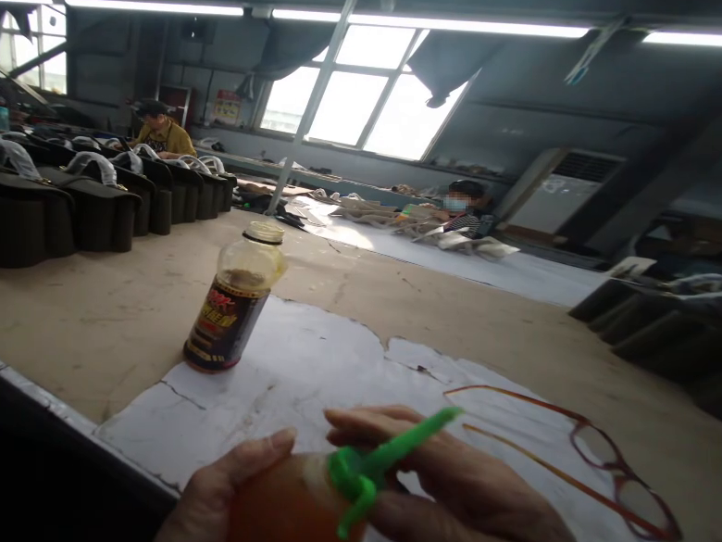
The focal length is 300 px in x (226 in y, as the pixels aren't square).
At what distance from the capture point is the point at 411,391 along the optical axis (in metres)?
0.436

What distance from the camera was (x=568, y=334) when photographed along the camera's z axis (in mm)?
873

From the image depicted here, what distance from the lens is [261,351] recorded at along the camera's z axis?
380 millimetres

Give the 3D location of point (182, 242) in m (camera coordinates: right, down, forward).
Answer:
(-0.402, -0.085, 0.607)

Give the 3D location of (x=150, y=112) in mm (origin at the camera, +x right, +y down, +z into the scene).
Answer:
(-1379, -1465, 1602)

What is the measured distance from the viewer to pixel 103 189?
0.395 m

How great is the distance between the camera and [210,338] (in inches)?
11.35

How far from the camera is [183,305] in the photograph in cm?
40.0

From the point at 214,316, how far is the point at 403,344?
13.72 inches

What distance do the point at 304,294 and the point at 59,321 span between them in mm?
410

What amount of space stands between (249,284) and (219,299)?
40mm

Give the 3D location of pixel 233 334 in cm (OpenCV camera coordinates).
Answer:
(-12.7, 9.1, 29.2)

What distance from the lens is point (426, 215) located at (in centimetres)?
193.5

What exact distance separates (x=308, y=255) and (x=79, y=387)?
625mm

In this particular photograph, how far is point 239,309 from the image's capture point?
0.908ft

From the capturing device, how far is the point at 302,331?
0.459m

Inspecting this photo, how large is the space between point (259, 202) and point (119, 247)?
671mm
